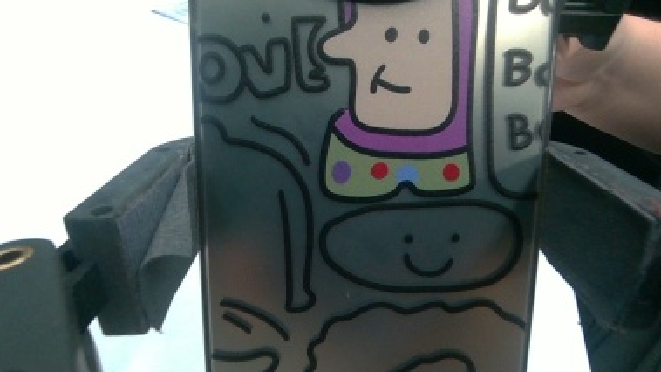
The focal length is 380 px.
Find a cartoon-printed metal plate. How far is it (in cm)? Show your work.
Position in the image: (370, 100)
Edge pixels: (201, 183), (538, 183)
Size in pixels = 538 - 201 = 337 px
True size ≈ 7.0 cm
Distance from the camera = focal length × true size / size in pixels = 380 × 7.0 / 337 = 7.9 cm
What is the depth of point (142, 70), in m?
0.270
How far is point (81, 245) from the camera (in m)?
0.062
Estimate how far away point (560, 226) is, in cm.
8.0
